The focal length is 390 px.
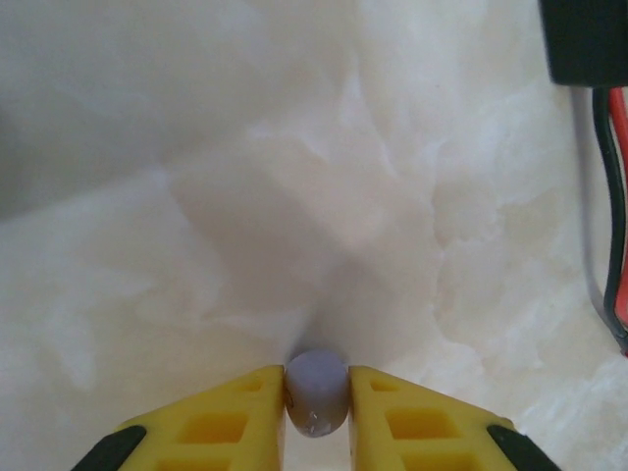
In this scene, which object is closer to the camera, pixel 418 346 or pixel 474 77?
pixel 474 77

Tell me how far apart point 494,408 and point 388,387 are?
90 millimetres

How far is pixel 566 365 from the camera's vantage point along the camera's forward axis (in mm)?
158

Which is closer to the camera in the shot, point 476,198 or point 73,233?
point 73,233

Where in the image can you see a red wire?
[619, 120]

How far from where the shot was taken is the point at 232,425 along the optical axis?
7.1cm

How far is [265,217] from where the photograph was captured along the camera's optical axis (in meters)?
0.078

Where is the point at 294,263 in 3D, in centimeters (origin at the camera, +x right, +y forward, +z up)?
(-0.4, 8.5, -0.5)

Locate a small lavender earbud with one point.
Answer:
[316,392]

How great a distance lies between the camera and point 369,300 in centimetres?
9.8

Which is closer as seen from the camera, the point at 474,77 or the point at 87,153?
the point at 87,153

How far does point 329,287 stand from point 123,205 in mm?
48

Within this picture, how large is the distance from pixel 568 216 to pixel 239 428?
0.117 meters

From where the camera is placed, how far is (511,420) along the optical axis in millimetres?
153

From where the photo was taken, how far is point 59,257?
6.5 centimetres

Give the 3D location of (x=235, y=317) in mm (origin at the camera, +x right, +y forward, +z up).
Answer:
(-17, 83, -17)

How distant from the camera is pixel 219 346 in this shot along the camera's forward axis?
0.084 m

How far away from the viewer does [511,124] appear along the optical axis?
9.9 cm

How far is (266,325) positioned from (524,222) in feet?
0.269
